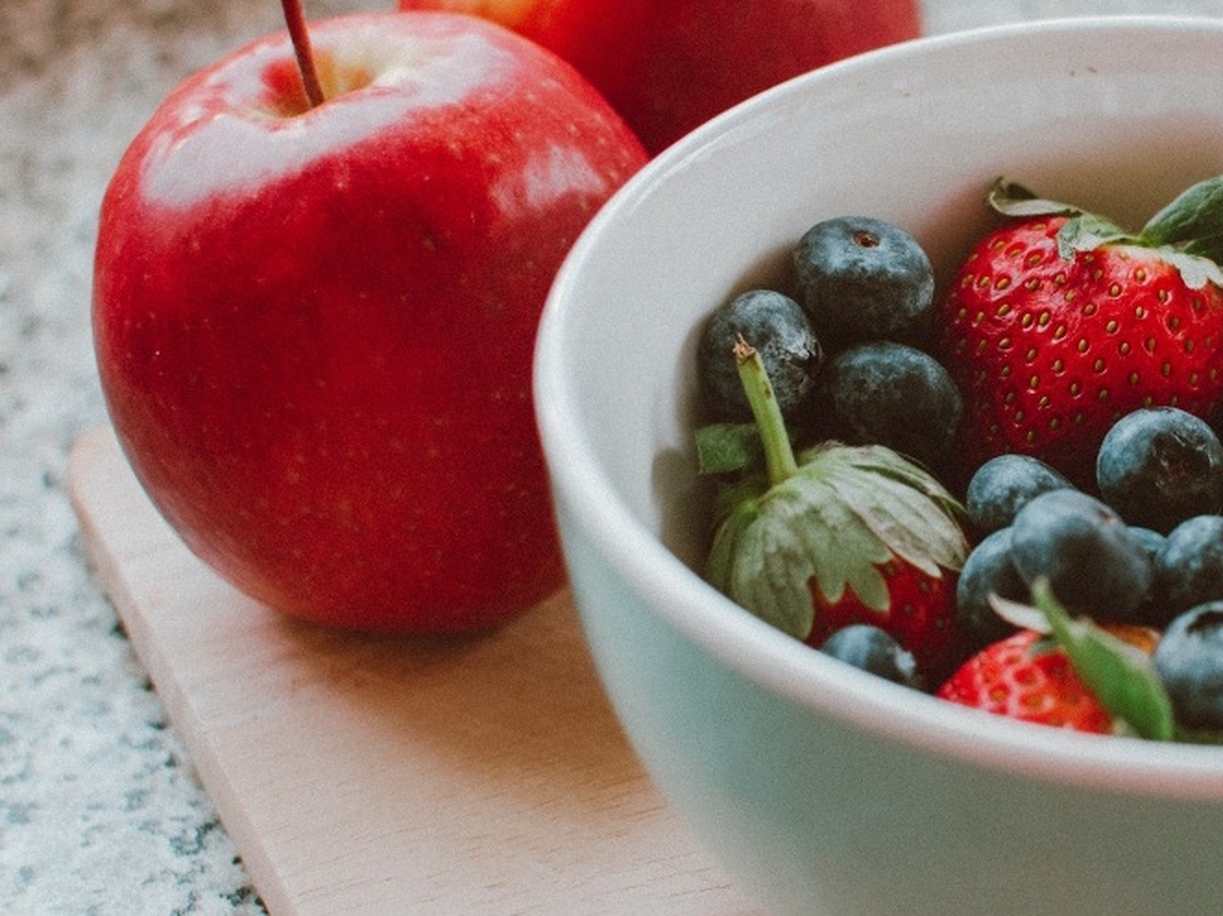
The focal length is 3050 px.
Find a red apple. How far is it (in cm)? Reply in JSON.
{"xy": [351, 313], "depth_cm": 37.0}
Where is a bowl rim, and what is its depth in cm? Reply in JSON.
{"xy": [1118, 750], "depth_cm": 28.6}
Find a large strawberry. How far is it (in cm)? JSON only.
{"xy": [1111, 324], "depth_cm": 36.5}
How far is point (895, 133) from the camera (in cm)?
37.9
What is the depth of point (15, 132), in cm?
52.1
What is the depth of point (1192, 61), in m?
0.386
